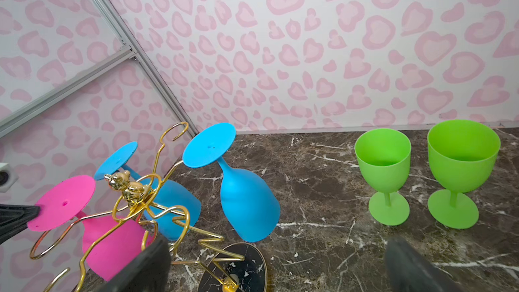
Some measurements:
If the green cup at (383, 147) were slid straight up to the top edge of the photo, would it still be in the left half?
no

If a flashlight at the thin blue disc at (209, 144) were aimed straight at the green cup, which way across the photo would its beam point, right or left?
right

